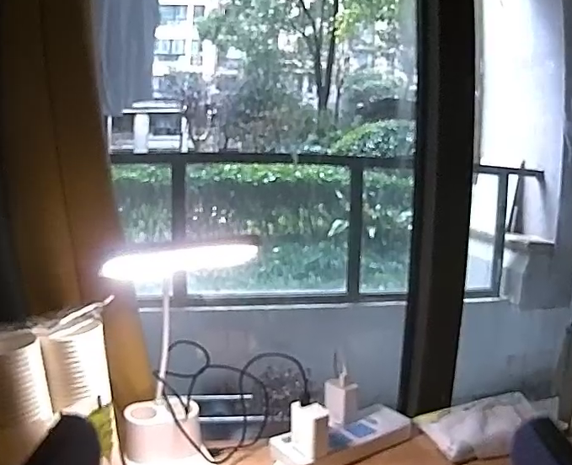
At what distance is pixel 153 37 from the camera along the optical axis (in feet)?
2.45

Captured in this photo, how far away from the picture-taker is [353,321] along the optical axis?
84.1cm

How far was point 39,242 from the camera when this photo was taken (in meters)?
0.52

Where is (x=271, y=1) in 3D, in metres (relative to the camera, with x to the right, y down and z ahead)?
(-0.024, -0.366, 0.759)

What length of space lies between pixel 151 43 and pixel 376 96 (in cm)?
36.3

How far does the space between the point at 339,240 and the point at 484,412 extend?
1.141 feet

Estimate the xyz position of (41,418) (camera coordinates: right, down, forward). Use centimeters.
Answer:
(-21.9, 16.0, 40.0)

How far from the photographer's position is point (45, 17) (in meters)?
0.47

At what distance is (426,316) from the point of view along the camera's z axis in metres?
0.77

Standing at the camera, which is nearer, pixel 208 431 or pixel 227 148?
pixel 208 431

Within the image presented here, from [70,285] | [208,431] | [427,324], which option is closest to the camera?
[70,285]

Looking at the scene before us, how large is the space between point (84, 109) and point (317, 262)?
1.455 ft

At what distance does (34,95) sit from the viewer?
0.49m

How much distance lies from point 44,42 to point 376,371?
0.73 metres

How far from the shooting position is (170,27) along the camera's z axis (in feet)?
2.45

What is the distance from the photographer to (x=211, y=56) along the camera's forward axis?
0.76m

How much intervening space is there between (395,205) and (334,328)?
226 mm

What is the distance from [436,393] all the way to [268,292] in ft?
1.05

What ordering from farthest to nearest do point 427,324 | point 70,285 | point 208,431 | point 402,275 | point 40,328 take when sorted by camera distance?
point 402,275, point 427,324, point 208,431, point 70,285, point 40,328

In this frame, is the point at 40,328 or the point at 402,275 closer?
the point at 40,328

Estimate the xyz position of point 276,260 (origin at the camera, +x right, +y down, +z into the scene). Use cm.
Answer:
(-1.5, 4.4, 81.2)

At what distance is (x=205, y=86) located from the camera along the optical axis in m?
0.76

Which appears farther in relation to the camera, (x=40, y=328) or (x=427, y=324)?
(x=427, y=324)
